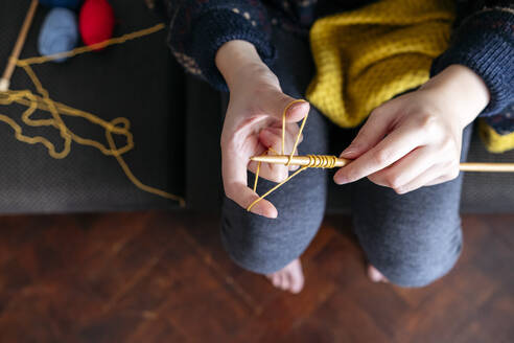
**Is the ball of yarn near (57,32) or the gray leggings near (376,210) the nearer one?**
gray leggings

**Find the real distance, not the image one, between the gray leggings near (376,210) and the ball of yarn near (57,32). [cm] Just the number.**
50.2

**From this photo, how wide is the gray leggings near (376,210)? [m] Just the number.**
0.295

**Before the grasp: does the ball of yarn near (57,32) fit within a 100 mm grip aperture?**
Yep

